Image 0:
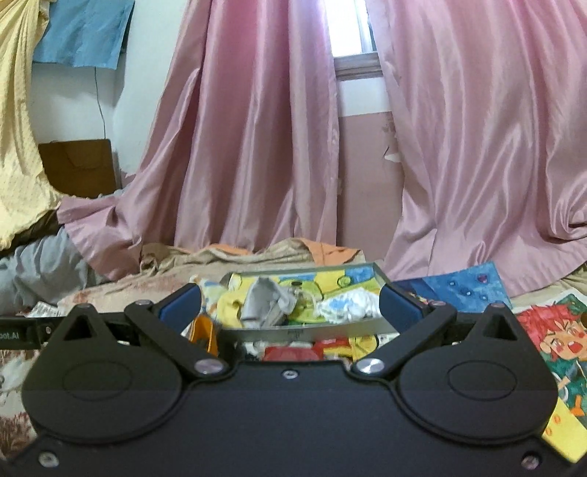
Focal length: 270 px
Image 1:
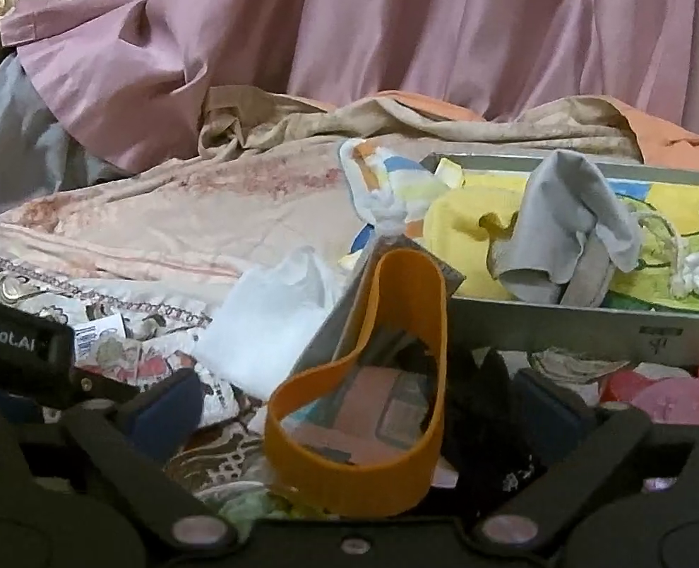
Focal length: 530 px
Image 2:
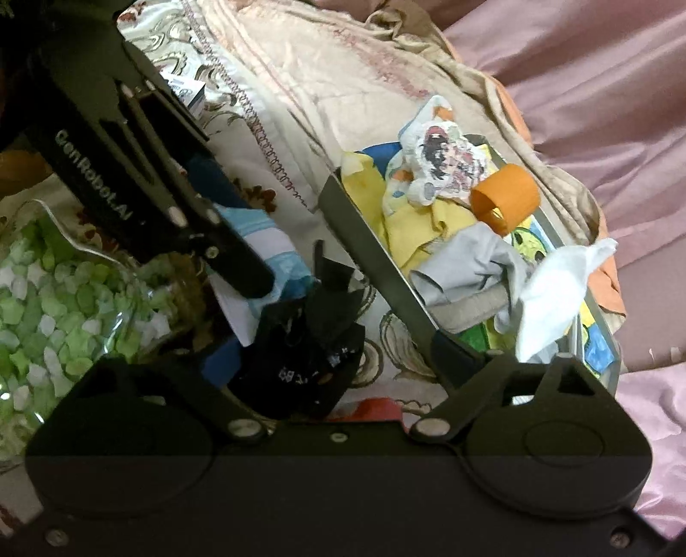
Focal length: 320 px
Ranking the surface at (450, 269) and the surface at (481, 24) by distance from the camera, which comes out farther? The surface at (481, 24).
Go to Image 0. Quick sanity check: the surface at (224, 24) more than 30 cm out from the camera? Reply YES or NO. YES.
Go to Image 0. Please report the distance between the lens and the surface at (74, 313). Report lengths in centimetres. 7.1 cm.
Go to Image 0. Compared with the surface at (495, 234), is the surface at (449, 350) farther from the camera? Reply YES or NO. NO.
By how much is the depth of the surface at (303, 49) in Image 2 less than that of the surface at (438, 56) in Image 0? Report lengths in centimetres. 23.4 cm.
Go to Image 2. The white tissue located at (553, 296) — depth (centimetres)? 23.2 cm.
